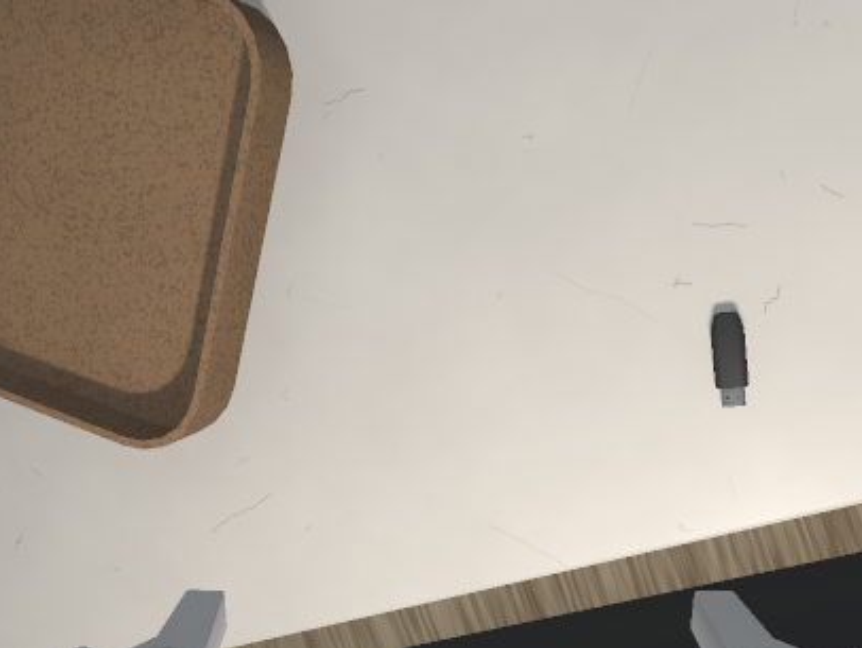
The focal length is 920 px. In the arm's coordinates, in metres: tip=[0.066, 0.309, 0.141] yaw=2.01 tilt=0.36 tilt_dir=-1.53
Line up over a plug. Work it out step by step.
Plug: pixel (729, 357)
Spot straight below the gripper: (591, 415)
Error right in the image ~ 0.049 m
Error up in the image ~ 0.026 m
Image right, in the arm's axes = (cos(yaw), sin(yaw)) = (cos(2.01), sin(2.01)) = (-0.425, 0.905)
Image up, in the arm's axes = (-sin(yaw), cos(yaw)) = (-0.905, -0.425)
Move = error right * image right + error up * image up = 0.049 * (-0.425, 0.905) + 0.026 * (-0.905, -0.425) = (-0.044, 0.033) m
Target = tip + move = (0.066, 0.309) + (-0.044, 0.033) = (0.022, 0.342) m
Distance to move = sqrt((-0.044)**2 + 0.033**2) = 0.055 m
Lined up before moving (within 0.02 m)? 0.055 >= 0.02, so no
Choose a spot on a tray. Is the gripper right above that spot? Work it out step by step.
Tray: pixel (88, 202)
Spot straight below the gripper: (591, 415)
Error right in the image ~ -0.229 m
Error up in the image ~ 0.083 m
Image right, in the arm's axes = (cos(yaw), sin(yaw)) = (cos(2.01), sin(2.01)) = (-0.425, 0.905)
Image up, in the arm's axes = (-sin(yaw), cos(yaw)) = (-0.905, -0.425)
Move = error right * image right + error up * image up = -0.229 * (-0.425, 0.905) + 0.083 * (-0.905, -0.425) = (0.022, -0.243) m
Target = tip + move = (0.066, 0.309) + (0.022, -0.243) = (0.088, 0.066) m
Distance to move = sqrt(0.022**2 + (-0.243)**2) = 0.244 m
Lined up (within 0.02 m)? 0.244 >= 0.02, so no
